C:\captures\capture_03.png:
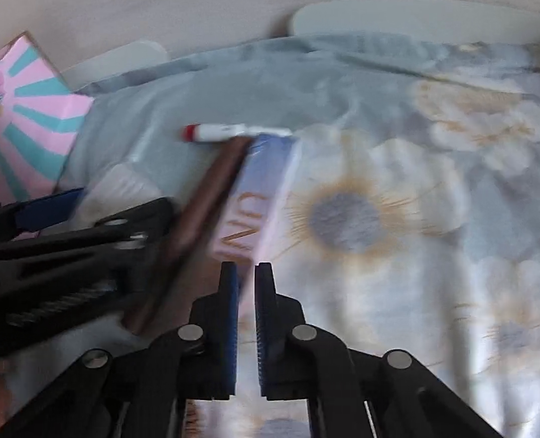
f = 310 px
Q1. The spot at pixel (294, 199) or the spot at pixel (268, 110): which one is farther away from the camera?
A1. the spot at pixel (268, 110)

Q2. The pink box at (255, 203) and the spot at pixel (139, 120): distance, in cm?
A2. 10.1 cm

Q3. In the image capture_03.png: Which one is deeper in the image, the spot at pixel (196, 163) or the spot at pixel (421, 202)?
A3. the spot at pixel (196, 163)

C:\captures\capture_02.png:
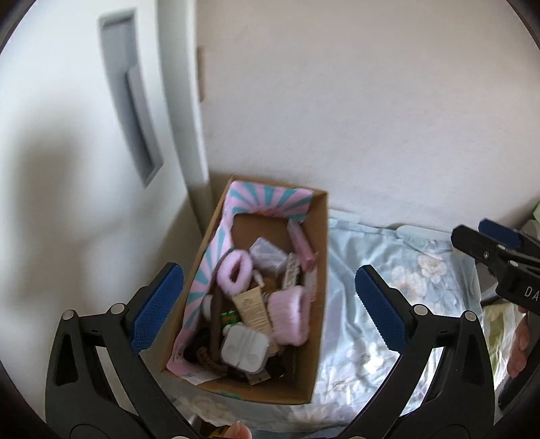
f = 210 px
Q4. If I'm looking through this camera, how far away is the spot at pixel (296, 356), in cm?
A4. 25.9 cm

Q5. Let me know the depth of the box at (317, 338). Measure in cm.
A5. 22.0 cm

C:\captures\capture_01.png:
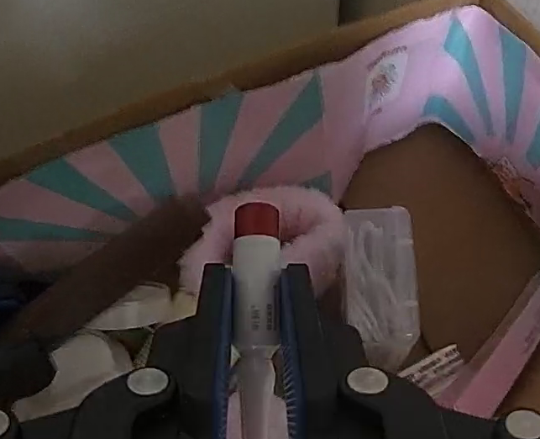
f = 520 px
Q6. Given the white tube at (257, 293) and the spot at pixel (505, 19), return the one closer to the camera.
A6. the white tube at (257, 293)

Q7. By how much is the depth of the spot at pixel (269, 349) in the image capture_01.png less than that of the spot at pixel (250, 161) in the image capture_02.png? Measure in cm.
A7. 23.3 cm

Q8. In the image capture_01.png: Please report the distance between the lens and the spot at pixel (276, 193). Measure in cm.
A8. 21.2 cm

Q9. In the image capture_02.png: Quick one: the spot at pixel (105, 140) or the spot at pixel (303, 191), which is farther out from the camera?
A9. the spot at pixel (303, 191)

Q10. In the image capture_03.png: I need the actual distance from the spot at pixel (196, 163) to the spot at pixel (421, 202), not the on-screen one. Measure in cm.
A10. 10.3 cm

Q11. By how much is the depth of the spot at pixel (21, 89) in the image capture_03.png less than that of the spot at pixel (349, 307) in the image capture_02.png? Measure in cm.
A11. 19.8 cm

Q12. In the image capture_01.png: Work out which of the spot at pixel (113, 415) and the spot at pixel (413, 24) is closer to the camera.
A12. the spot at pixel (113, 415)

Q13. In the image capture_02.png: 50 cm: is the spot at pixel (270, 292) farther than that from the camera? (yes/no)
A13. no

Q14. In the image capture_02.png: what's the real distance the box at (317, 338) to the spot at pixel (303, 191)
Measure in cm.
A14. 23.1 cm

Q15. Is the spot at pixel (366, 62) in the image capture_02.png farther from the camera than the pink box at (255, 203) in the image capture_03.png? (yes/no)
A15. yes

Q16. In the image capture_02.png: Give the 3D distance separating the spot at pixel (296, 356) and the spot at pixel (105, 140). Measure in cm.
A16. 35.4 cm

